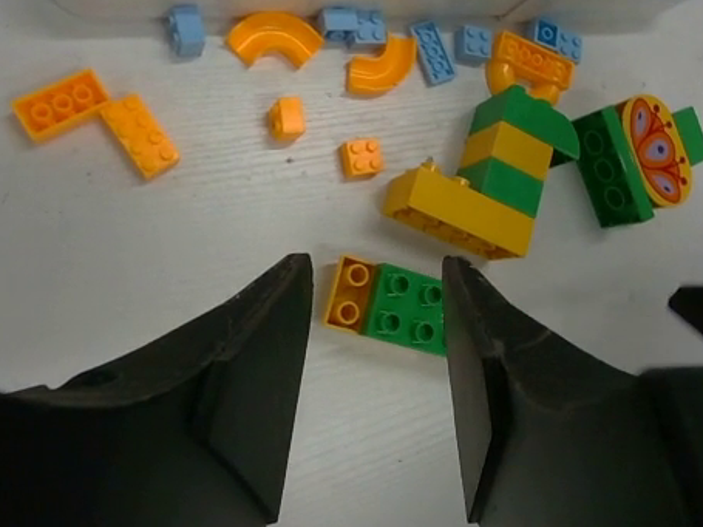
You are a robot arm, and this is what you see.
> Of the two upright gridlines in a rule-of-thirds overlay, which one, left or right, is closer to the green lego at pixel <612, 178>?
Right
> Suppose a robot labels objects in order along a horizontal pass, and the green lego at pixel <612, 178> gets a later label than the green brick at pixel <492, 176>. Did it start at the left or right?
Left
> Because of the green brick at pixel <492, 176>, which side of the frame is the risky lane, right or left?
Right
